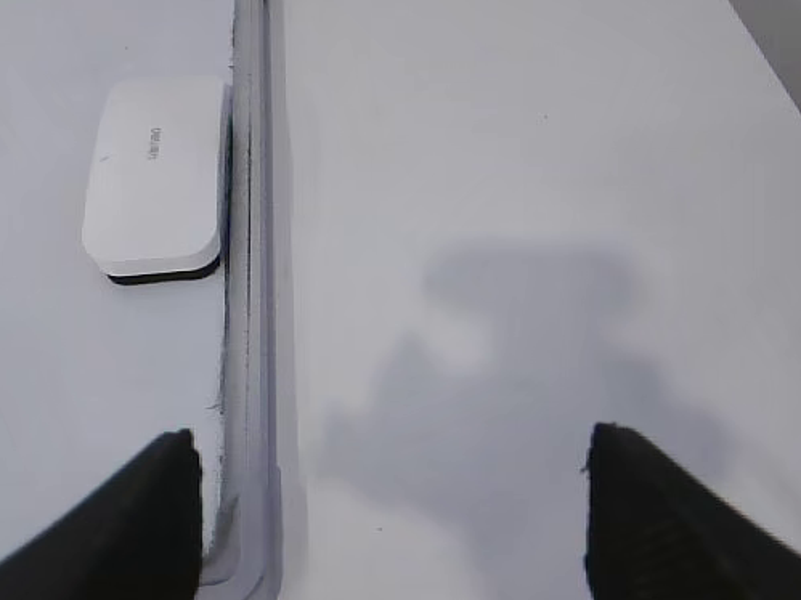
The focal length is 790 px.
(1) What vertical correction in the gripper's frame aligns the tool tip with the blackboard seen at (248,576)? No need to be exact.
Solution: 0.13 metres down
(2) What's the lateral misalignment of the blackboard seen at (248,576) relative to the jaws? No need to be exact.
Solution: 0.05 metres to the left
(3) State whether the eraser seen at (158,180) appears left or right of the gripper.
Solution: Left
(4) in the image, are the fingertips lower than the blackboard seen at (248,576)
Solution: No
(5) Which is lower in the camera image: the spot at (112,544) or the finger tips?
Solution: The spot at (112,544)
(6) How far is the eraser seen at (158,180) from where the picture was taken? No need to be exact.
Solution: Approximately 0.38 metres
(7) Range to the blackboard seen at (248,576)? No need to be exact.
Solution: Approximately 0.29 metres
